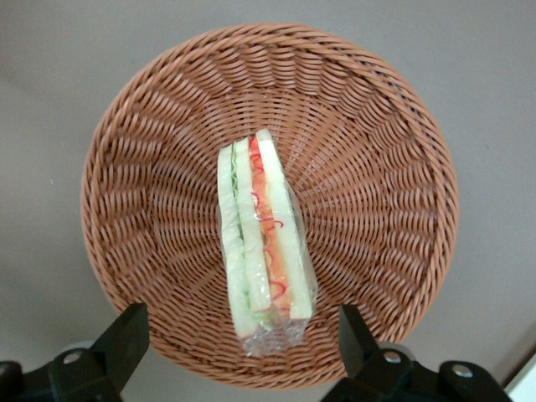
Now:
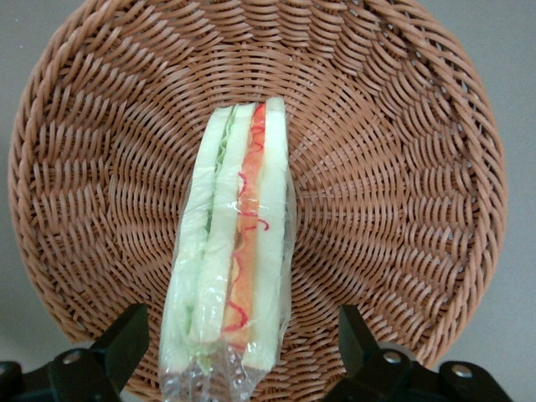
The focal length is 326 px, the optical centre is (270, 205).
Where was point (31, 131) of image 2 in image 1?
[94, 204]
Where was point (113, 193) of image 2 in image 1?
[158, 234]
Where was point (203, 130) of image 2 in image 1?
[213, 167]
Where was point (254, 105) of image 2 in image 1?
[248, 140]
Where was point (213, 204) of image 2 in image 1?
[240, 219]
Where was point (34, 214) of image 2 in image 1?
[109, 265]
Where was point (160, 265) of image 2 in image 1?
[209, 279]
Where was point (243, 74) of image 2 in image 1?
[232, 117]
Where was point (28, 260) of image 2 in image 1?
[114, 301]
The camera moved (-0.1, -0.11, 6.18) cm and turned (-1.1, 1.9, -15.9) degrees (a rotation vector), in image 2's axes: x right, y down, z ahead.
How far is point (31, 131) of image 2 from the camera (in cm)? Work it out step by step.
Same point in image 1: (94, 204)
Lens distortion: small
With the camera's turn undone = (94, 204) rotated by (1.1, -1.9, 15.9) degrees = (88, 147)
Disparity in x = 88 − 31 = 57 px
Pixels from centre = 88 − 270 = -182 px
Depth = (focal length × move right − pixels from centre × move ahead) ÷ disparity = (326 × (-0.1) − (-182) × 6.18) ÷ 57 = (-32.6 − (-1124.76)) ÷ 57 = 1092.16 ÷ 57 = 19.2 cm
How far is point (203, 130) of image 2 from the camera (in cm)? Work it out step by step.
Same point in image 1: (213, 167)
Lens distortion: small
With the camera's turn undone = (213, 167) rotated by (1.1, -1.9, 15.9) degrees = (215, 145)
Disparity in y = 145 − 130 = 15 px
Pixels from centre = 145 − 205 = -60 px
Depth = (focal length × move down − pixels from centre × move ahead) ÷ disparity = (326 × (-0.11) − (-60) × 6.18) ÷ 15 = (-35.86 − (-370.8)) ÷ 15 = 334.94 ÷ 15 = 22.3 cm
